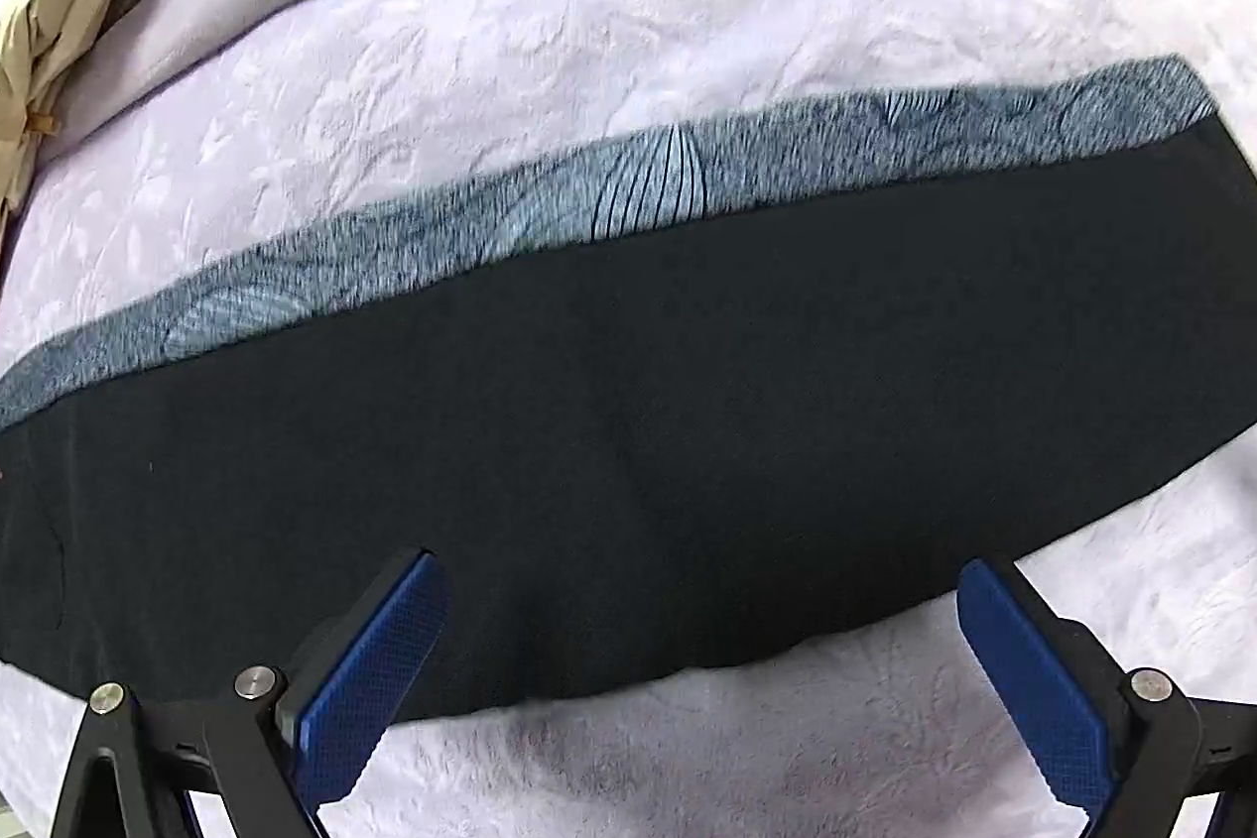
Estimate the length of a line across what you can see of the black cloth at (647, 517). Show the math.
Actual span: about 12.6 cm
Edge pixels: (591, 245), (679, 669)
Apparent span = sqrt((679 - 591)^2 + (669 - 245)^2) = 433 px
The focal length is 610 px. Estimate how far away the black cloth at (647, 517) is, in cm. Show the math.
Distance = focal length * actual span / apparent span = 610 * 12.6 / 433 = 17.8 cm
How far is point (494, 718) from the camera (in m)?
0.16
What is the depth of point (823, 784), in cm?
14.8
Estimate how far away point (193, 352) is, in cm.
18.3
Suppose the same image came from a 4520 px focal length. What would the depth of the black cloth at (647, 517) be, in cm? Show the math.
Distance = focal length * actual span / apparent span = 4520 * 12.6 / 433 = 131.5 cm
